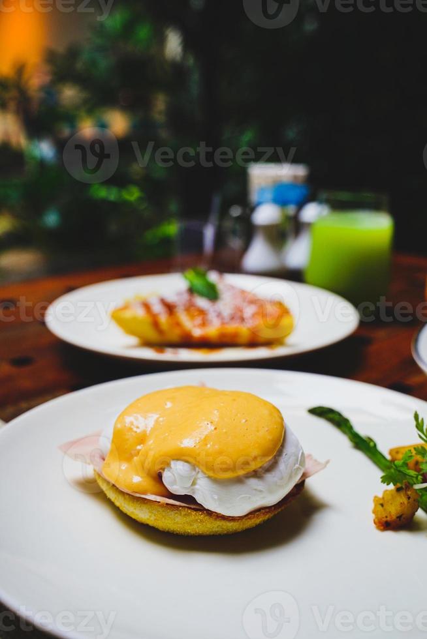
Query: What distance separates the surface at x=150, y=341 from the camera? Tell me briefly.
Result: Somewhere near 62.8 centimetres.
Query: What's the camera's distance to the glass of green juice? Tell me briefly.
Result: Looks like 75.5 centimetres.
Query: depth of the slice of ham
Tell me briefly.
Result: Depth: 42.9 centimetres.
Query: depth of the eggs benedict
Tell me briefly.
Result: I'd estimate 40.1 centimetres.
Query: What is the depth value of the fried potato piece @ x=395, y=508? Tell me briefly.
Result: It's about 40.3 centimetres away.
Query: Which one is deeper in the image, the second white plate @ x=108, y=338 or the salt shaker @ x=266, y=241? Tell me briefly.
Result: The salt shaker is the more distant one.
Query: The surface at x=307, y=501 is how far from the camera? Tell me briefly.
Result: Depth: 42.6 centimetres.
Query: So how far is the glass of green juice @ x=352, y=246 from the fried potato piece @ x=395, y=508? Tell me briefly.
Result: Best guess: 38.4 centimetres.
